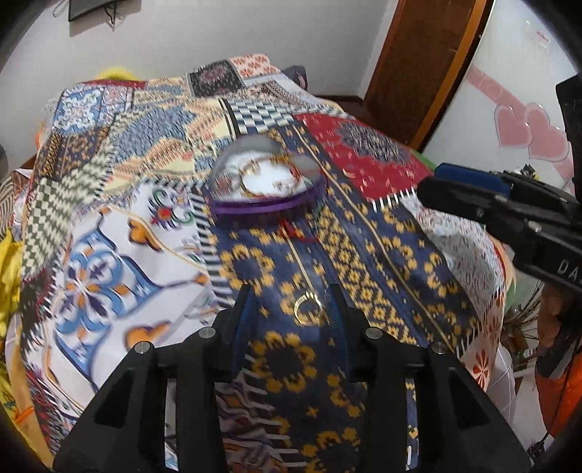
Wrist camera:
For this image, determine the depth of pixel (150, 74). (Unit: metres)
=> ~0.808 metres
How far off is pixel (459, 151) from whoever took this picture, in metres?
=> ~0.813 metres
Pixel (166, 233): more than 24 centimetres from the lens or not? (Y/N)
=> N
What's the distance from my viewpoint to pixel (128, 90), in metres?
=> ~0.330 metres
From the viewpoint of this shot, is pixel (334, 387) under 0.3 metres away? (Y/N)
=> Y
